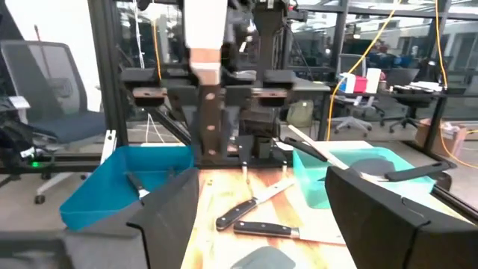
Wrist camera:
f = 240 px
**How far across, left or right, is the handle @ x=225, y=220 from the jaws in m?**
0.046 meters to the left.

**Given the gripper's current pointing direction, how far ahead of the fingertips is the handle @ x=225, y=220 in m?**
0.255 meters.

**Determine the vertical component, in the gripper camera image, of the handle @ x=225, y=220's offset from the gripper's pointing line. (in m)**
0.243 meters down.

